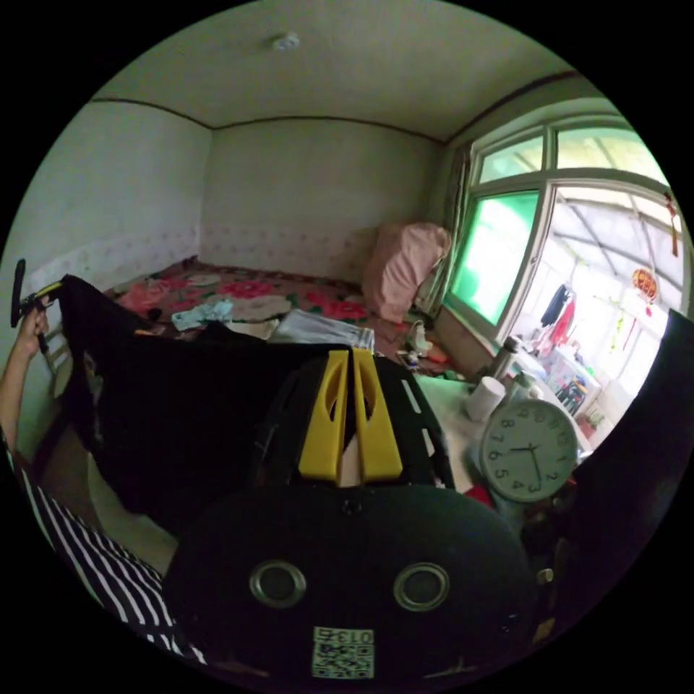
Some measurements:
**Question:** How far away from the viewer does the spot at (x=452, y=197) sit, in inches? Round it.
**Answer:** around 59 inches

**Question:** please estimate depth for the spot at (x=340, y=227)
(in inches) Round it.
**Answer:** around 89 inches

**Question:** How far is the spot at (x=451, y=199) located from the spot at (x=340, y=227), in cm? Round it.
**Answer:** around 135 centimetres

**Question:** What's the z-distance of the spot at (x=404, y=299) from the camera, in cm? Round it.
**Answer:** around 190 centimetres

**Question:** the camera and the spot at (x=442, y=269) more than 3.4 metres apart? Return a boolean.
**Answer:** false

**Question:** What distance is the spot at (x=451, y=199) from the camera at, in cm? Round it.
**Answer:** around 151 centimetres

